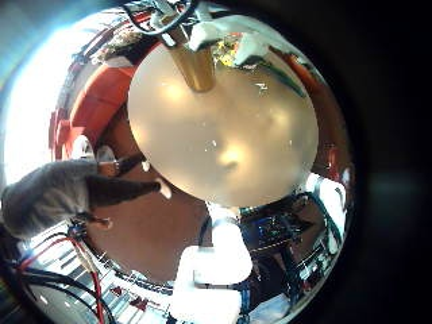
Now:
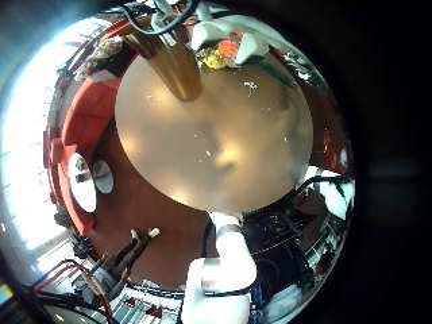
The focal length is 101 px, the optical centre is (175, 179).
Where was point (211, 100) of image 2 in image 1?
[222, 96]
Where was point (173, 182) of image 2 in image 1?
[177, 170]
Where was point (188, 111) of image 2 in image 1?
[200, 103]
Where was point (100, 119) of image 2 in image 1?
[110, 105]
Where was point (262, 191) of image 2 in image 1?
[262, 189]
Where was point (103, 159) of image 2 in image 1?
[108, 146]
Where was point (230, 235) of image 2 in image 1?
[226, 226]
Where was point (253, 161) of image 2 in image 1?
[256, 158]
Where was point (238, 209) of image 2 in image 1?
[237, 205]
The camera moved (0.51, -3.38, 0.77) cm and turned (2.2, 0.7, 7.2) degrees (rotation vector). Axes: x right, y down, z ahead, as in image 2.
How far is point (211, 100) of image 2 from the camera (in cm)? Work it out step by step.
Same point in image 1: (222, 96)
Lens distortion: too large to triangulate
Estimated depth ≈ 26.0 cm
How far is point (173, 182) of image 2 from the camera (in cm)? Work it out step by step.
Same point in image 1: (177, 170)
Lens distortion: small
Corrected for the turn = (177, 170) rotated by (-2.2, -0.7, -7.2) degrees = (175, 174)
Parallax in y = 174 − 182 = -8 px, too small to triangulate
Estimated depth ≈ 36.7 cm
